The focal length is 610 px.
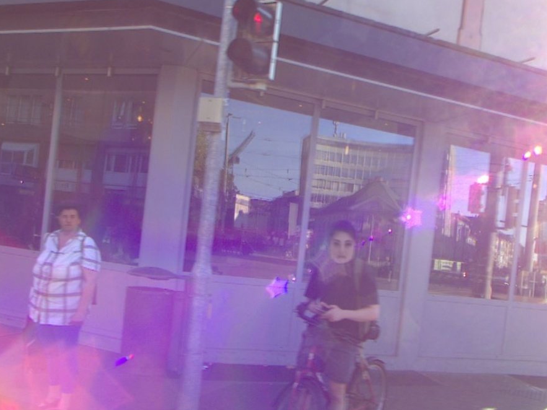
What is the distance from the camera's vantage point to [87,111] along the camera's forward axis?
42.6ft

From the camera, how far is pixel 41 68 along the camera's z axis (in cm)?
770

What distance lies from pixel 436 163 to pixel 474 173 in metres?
5.61

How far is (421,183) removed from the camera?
777 centimetres

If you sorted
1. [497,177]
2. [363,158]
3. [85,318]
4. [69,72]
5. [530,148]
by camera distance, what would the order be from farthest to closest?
1. [363,158]
2. [497,177]
3. [530,148]
4. [69,72]
5. [85,318]

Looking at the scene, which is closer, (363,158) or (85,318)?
(85,318)

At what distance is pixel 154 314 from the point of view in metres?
4.29

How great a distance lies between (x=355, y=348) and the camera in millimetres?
4193

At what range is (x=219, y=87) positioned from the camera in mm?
4622

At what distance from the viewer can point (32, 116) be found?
527 inches

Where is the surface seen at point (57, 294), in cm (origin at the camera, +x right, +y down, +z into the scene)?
(-158, 65, 463)

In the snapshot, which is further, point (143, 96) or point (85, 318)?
point (143, 96)

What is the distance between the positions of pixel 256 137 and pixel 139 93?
9.41 feet

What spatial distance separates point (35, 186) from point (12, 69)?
34.3ft

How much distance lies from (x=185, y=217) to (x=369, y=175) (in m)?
9.12

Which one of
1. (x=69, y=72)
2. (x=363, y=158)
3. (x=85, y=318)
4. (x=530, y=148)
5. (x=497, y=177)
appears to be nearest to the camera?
(x=85, y=318)

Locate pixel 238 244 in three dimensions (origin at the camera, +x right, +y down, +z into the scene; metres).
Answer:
(-0.69, 0.80, 12.70)

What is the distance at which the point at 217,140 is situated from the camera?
455 centimetres

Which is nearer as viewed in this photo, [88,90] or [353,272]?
[353,272]

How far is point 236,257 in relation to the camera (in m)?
12.5

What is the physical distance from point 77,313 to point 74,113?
9580 millimetres

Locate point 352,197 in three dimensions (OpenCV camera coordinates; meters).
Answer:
(2.02, -0.18, 15.52)

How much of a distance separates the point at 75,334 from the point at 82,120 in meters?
10.4
